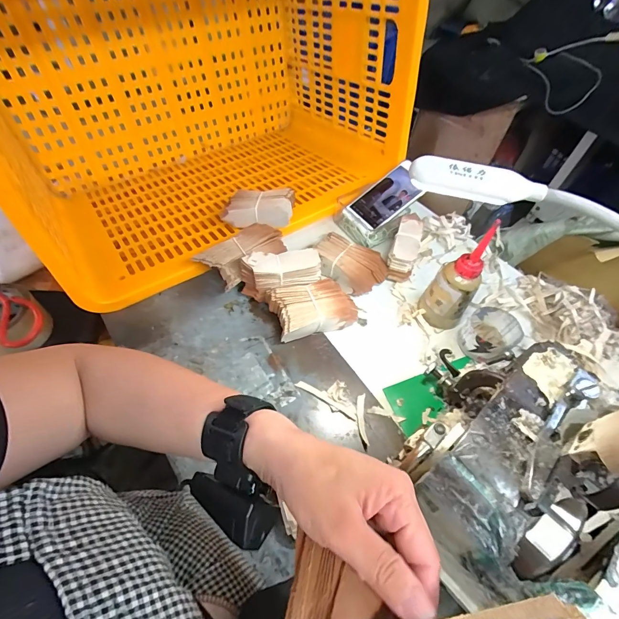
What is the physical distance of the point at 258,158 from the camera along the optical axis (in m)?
0.780

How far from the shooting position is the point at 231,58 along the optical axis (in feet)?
2.356

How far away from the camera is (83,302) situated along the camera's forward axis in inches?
18.69

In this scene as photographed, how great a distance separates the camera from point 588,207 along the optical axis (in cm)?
22.2

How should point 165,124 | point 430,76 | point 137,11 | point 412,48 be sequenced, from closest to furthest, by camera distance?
point 412,48, point 137,11, point 165,124, point 430,76

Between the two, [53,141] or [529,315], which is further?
[53,141]

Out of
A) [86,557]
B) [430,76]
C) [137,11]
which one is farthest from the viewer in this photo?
[430,76]

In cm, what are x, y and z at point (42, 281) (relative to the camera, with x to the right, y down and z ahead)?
(-45.4, -4.8, 59.6)

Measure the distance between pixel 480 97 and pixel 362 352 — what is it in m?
1.339

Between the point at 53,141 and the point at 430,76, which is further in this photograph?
the point at 430,76

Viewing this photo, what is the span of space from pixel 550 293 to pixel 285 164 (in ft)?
1.827

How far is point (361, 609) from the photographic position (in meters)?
0.181

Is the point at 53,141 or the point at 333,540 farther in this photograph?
the point at 53,141

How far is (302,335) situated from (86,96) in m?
0.602

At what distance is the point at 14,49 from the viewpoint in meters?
0.554

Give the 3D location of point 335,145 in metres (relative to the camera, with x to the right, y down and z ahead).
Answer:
(0.060, -0.386, 0.823)

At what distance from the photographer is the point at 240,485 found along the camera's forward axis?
25.1 centimetres

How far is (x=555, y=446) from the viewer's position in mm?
297

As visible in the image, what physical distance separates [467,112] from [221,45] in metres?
1.120

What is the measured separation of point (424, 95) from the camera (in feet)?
5.087

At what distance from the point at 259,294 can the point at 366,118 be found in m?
0.430

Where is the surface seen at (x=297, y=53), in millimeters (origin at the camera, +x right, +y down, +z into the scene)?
(-27, -563, 769)

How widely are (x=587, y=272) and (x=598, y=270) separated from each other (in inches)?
1.00
